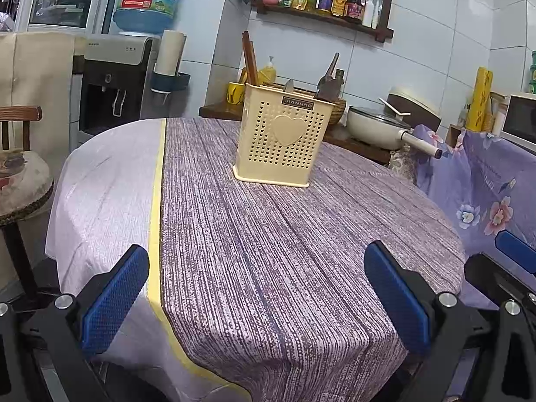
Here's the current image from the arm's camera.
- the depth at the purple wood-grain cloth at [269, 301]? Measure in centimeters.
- Approx. 21.0 cm
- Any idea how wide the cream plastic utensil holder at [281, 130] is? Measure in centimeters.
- Approx. 13.5 cm
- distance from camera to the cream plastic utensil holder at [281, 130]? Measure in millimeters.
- Approx. 419 mm
